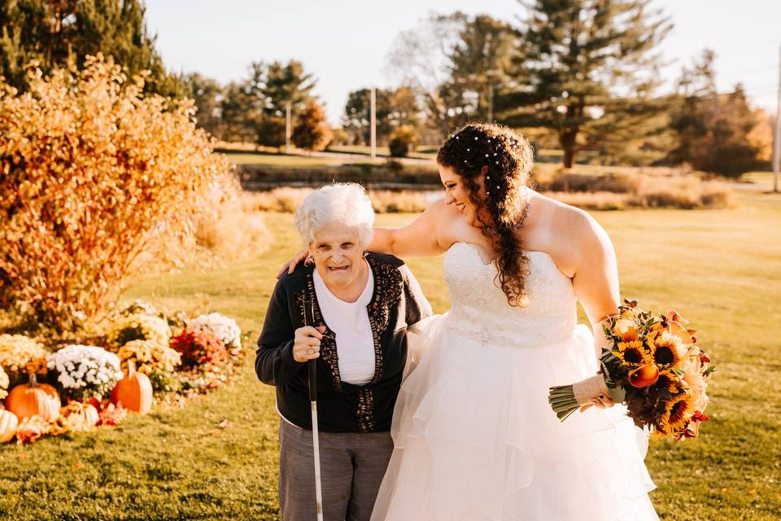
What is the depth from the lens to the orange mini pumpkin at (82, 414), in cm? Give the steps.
Edges: (61, 416), (99, 416)
Actual size across the line of sight ≈ 29.6 cm
Apparent size = 99 - 61 = 38 px
Focal length ≈ 650 px
Depth = focal length × actual size / apparent size = 650 × 29.6 / 38 = 506.3 cm
